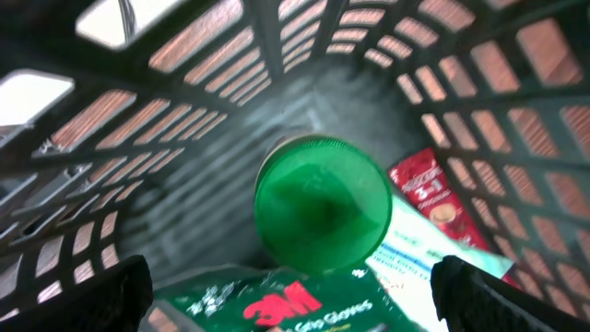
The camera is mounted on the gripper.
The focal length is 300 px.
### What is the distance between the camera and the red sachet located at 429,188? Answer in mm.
219 mm

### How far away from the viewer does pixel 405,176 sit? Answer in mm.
220 mm

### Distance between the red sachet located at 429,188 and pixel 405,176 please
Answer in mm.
19 mm

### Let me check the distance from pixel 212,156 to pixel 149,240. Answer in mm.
81 mm

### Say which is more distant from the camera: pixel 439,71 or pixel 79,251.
pixel 79,251

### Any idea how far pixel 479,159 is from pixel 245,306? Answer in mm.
184 mm

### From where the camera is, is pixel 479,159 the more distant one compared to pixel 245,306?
no

